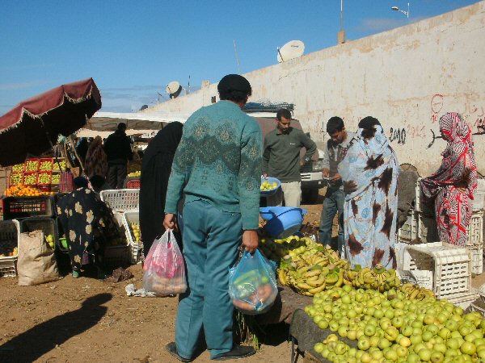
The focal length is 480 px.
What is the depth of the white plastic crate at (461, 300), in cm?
506.6
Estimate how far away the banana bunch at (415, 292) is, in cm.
402.0
